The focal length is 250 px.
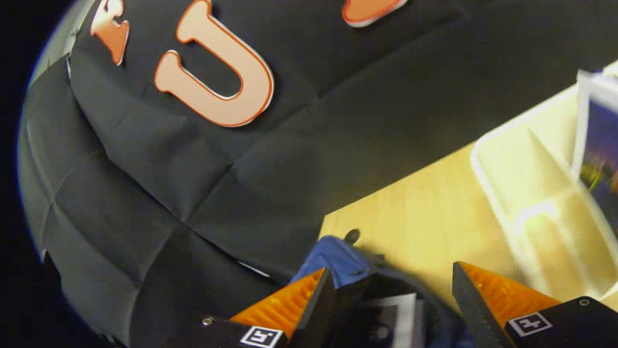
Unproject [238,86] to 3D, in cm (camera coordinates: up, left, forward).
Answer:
(19.9, 15.5, 47.4)

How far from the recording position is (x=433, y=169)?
542 mm

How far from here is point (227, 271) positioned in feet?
2.261

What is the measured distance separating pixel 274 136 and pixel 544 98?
626 millimetres

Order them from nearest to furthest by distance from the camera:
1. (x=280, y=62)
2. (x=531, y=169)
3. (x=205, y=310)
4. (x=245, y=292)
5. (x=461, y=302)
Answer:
(x=461, y=302) → (x=531, y=169) → (x=280, y=62) → (x=205, y=310) → (x=245, y=292)

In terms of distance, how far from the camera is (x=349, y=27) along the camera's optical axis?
33.8 centimetres

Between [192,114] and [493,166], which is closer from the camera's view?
[493,166]

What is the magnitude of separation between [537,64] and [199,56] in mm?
684

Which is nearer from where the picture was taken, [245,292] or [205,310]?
[205,310]

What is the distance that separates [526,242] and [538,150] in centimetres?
16.9

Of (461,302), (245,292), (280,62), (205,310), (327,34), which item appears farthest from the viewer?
(245,292)

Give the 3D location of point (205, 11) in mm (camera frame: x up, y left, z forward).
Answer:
(328, 224, 340)

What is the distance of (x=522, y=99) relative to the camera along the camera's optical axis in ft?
1.152

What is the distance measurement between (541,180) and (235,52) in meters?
0.576

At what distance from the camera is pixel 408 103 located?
0.429 metres

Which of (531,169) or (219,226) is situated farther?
(219,226)

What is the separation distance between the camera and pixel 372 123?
0.486 metres

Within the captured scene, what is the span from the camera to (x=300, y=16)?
0.336 meters

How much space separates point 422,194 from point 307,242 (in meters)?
0.430

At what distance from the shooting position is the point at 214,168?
688 millimetres

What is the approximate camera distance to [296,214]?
77.1cm

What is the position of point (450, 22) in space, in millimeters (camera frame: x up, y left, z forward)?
(284, -210, 285)

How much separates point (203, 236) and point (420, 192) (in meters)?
0.651
